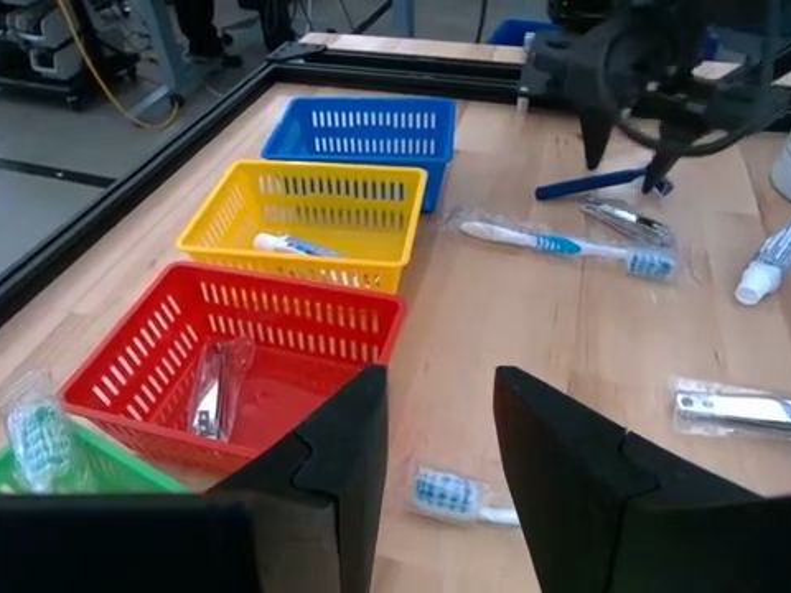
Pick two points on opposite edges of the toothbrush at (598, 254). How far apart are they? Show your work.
Real span ≈ 15.1 cm
Endpoints: (469, 234), (674, 267)
Apparent span = sqrt((674 - 469)^2 + (267 - 234)^2) = 208 px
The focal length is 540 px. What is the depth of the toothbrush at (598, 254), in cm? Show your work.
Depth = focal length * real span / apparent span = 540 * 15.1 / 208 = 39.2 cm
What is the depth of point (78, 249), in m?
0.429
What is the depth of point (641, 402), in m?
0.311
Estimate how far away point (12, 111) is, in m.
2.638
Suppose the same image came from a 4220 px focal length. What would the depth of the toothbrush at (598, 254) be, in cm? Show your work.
Depth = focal length * real span / apparent span = 4220 * 15.1 / 208 = 306.4 cm
